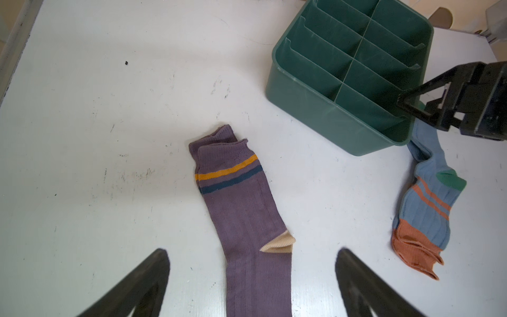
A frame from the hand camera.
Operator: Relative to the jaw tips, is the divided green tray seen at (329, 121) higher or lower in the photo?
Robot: higher
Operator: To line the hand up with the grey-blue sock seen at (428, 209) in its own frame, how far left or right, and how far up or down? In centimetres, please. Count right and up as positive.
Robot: (32.2, -13.3)
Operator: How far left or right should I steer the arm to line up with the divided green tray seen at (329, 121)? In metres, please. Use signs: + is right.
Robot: 0.125
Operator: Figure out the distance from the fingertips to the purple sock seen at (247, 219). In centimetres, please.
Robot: 16.4
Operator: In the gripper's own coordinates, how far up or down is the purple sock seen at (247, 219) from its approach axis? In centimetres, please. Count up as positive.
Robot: -10.1
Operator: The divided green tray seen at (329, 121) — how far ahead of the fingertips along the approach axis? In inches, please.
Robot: 8.5
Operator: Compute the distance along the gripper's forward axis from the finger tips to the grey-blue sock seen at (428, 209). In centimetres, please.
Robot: 18.3
